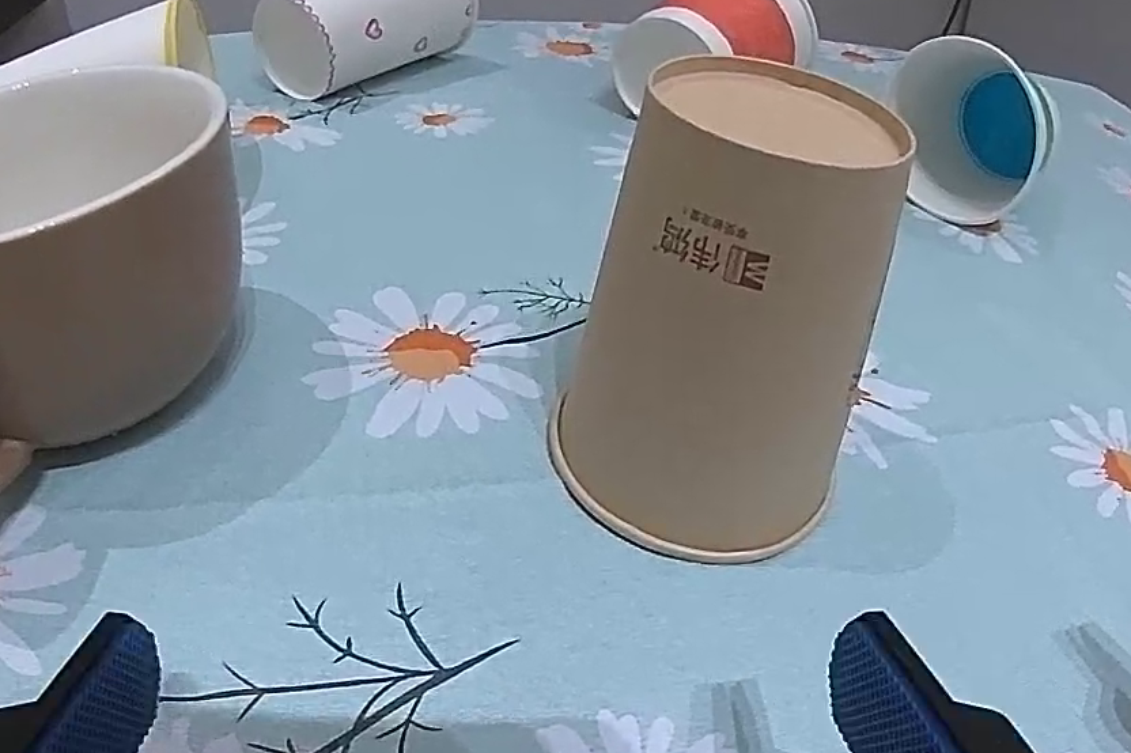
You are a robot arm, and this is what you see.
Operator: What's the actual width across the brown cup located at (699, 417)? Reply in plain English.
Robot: For the brown cup located at (699, 417), the width is 5.4 cm.
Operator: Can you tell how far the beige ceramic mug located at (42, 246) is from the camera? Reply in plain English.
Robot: The depth of the beige ceramic mug located at (42, 246) is 13.8 cm.
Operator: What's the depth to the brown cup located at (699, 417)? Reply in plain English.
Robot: In this image, the depth of the brown cup located at (699, 417) is roughly 15.3 cm.
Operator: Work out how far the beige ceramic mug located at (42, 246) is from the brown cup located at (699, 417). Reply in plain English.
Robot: The distance from the beige ceramic mug located at (42, 246) to the brown cup located at (699, 417) is 12.7 cm.
